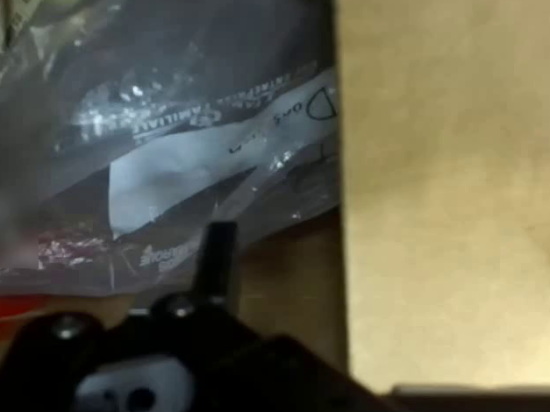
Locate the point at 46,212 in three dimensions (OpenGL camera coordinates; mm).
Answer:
(-88, -2, -252)

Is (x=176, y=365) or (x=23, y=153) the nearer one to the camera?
(x=176, y=365)

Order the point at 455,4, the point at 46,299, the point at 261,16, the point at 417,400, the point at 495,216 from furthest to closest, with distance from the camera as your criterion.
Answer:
the point at 46,299 > the point at 261,16 > the point at 495,216 > the point at 455,4 > the point at 417,400

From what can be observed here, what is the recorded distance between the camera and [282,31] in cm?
22.1

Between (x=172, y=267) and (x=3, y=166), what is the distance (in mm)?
84

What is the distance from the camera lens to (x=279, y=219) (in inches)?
10.65

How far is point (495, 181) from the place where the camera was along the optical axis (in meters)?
0.14

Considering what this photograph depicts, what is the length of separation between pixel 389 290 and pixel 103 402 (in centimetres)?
7.1

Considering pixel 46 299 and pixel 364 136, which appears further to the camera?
pixel 46 299

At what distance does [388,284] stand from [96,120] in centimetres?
12.2

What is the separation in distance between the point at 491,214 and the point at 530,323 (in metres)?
0.04

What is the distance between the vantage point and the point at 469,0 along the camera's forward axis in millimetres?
124

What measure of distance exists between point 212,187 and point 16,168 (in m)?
0.07

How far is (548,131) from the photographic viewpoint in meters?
0.14

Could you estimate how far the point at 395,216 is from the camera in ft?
0.47

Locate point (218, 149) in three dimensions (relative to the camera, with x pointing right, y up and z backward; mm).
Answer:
(-21, 22, -247)

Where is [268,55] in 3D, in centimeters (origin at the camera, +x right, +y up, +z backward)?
(-0.2, 5.3, -22.5)

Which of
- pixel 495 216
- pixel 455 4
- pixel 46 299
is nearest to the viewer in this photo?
pixel 455 4

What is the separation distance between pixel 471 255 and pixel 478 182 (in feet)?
0.06

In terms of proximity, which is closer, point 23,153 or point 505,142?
point 505,142

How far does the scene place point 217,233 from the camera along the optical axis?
5.77 inches

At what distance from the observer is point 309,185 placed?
26.4 centimetres

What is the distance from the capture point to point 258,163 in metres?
0.26
